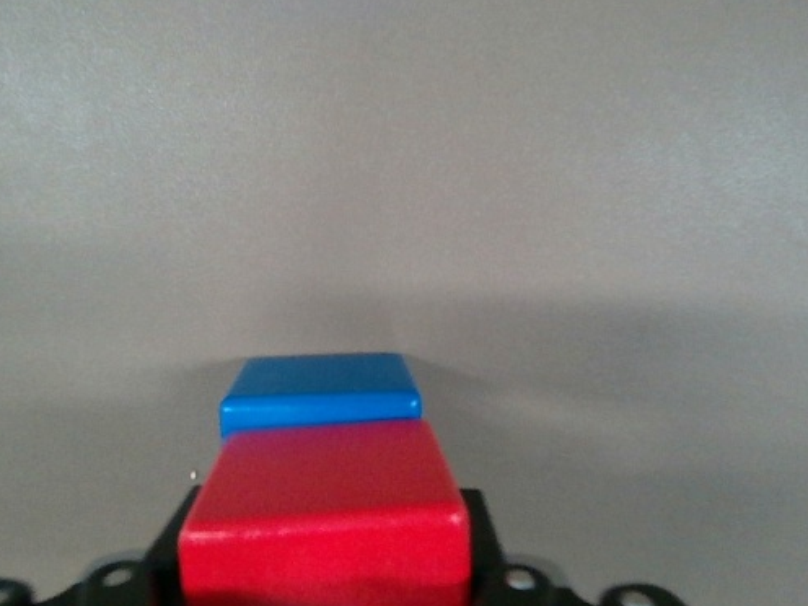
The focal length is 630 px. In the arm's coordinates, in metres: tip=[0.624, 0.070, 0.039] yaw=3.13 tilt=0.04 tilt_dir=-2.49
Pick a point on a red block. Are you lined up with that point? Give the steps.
Red block: at (323, 526)
Spot straight below the gripper: (342, 521)
Offset right in the picture ≈ -0.002 m
Offset up in the picture ≈ 0.022 m
Picture right, in the arm's axes = (cos(yaw), sin(yaw)) = (cos(3.13), sin(3.13)) = (-1.000, 0.012)
Picture up, in the arm's axes = (-sin(yaw), cos(yaw)) = (-0.012, -1.000)
Move = offset right * picture right + offset up * picture up = -0.002 * (-1.000, 0.012) + 0.022 * (-0.012, -1.000) = (0.002, -0.022) m
New position = tip + move = (0.624, 0.070) + (0.002, -0.022) = (0.626, 0.048) m
Distance to move = sqrt(0.002^2 + (-0.022)^2) = 0.022 m
Lined up (within 0.02 m)? 0.022 >= 0.02, so no
